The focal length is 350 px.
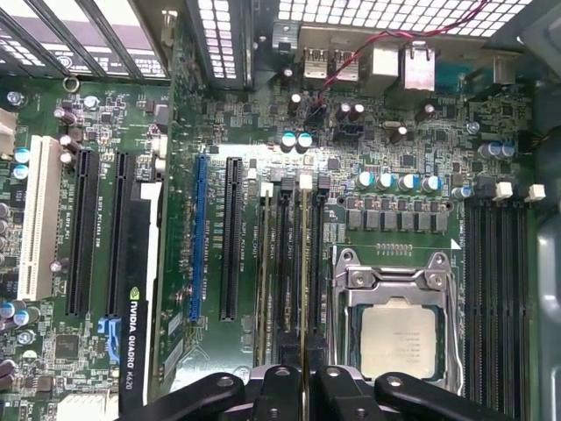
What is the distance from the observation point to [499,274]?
207 mm

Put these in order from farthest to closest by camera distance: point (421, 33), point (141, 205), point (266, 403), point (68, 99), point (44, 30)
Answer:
point (68, 99)
point (421, 33)
point (44, 30)
point (141, 205)
point (266, 403)

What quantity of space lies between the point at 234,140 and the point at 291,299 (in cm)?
9.7

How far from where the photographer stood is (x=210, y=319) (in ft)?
0.639

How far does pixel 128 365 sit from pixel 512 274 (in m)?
0.213

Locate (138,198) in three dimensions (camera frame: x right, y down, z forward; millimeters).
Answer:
(-53, -6, 129)

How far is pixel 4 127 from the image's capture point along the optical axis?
0.181 metres

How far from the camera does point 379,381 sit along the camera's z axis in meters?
0.108

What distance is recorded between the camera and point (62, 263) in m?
0.186

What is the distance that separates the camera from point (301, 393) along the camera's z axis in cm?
10.2

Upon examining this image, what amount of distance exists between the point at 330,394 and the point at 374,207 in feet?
0.412

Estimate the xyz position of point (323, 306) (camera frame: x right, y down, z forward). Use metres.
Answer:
(0.025, 0.053, 0.199)

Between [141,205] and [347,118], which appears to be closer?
[141,205]

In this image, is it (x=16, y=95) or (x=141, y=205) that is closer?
(x=141, y=205)

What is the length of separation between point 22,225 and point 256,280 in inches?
5.22

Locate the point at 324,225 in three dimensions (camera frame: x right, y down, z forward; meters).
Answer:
(0.026, 0.006, 0.203)

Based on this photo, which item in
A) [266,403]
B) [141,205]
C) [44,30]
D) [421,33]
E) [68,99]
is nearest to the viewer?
[266,403]

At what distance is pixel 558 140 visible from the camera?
0.200 meters

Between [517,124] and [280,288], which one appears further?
[517,124]

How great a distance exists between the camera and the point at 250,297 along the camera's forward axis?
196 mm

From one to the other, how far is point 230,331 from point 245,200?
74 millimetres

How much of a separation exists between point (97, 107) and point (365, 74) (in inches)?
6.06

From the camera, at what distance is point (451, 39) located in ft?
0.587
